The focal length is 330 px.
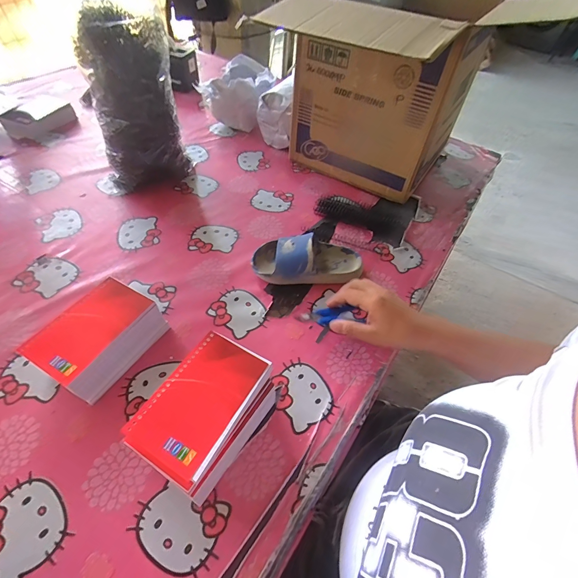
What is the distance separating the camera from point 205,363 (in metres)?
0.353

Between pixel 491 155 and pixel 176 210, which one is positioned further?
pixel 491 155

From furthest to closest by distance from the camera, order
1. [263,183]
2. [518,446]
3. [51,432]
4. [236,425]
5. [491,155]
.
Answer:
[491,155] > [263,183] > [51,432] > [236,425] > [518,446]

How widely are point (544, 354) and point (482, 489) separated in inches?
9.49

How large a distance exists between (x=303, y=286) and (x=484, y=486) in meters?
0.360

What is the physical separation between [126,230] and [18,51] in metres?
1.484

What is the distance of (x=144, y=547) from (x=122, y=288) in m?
0.284

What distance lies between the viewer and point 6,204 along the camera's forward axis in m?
0.597

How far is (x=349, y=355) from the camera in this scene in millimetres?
455

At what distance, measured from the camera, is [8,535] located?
0.311 meters

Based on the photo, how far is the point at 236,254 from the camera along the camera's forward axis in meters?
0.562

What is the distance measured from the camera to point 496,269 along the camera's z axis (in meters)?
1.797

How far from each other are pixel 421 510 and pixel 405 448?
52mm

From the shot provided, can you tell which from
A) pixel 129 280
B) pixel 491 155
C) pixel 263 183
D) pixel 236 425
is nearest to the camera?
pixel 236 425

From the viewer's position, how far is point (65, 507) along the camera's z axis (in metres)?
0.327

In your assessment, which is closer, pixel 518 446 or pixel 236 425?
pixel 518 446

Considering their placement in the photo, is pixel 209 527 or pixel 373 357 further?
pixel 373 357

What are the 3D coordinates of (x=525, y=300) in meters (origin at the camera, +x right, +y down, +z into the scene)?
(1.172, 0.057, 1.620)

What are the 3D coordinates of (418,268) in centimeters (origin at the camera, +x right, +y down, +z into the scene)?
(22.6, -3.5, 56.9)

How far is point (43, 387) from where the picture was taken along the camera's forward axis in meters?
0.398

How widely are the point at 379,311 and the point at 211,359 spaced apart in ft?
0.676

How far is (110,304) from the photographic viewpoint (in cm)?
40.9

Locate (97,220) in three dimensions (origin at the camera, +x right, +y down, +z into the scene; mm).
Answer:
(-344, -123, 588)
